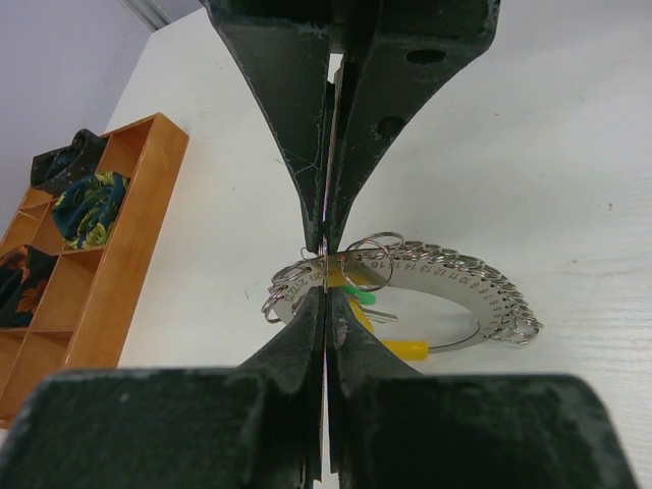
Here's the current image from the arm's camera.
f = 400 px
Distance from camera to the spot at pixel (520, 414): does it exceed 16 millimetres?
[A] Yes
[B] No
A
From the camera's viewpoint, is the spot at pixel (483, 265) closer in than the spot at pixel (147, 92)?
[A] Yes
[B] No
A
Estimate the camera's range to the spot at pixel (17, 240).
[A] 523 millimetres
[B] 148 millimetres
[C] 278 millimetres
A
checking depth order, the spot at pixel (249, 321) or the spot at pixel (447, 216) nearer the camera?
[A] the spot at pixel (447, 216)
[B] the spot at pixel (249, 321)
A
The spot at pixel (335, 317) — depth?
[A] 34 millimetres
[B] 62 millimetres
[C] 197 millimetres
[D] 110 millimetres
D
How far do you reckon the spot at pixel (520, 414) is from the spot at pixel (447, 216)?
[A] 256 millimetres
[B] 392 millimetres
A
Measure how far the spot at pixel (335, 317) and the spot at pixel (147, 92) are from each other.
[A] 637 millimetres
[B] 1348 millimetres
A
